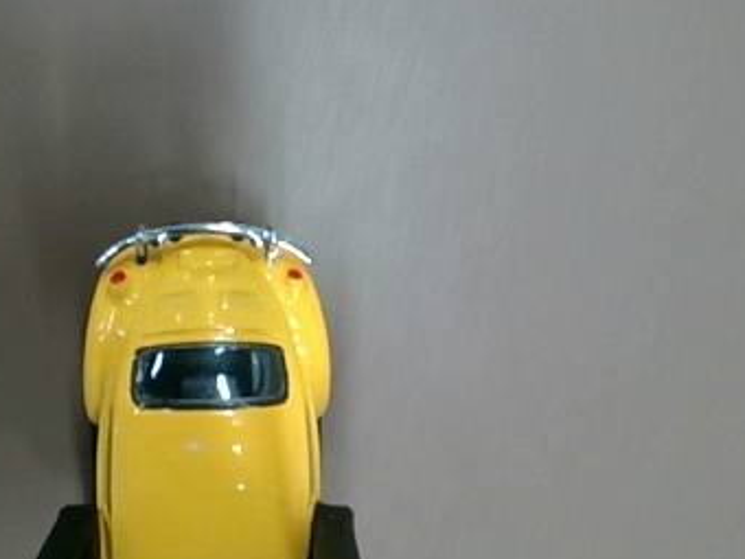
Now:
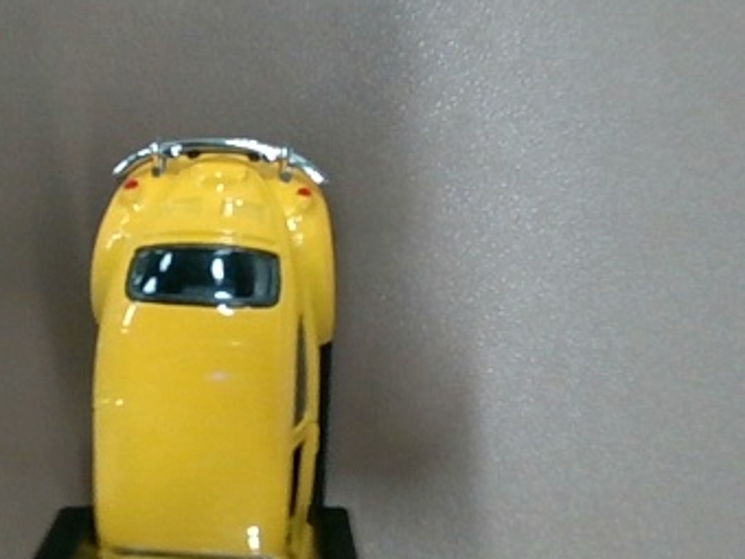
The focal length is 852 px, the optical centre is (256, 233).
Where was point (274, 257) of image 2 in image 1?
moved
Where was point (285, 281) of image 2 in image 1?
moved
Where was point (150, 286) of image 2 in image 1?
moved
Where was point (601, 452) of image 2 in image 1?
out of view
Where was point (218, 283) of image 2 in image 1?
moved
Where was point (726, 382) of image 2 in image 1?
out of view
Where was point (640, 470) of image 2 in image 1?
out of view
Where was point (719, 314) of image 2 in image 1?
out of view
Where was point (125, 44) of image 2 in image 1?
out of view
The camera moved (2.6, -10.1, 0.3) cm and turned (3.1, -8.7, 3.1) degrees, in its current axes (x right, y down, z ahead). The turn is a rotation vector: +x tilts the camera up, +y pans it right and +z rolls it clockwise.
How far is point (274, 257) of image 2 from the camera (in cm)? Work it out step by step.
In image 1: it moved, so can't triangulate
Depth by eye ≈ 14.2 cm
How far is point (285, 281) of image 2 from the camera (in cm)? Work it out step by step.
In image 1: it moved, so can't triangulate
Depth by eye ≈ 14.2 cm
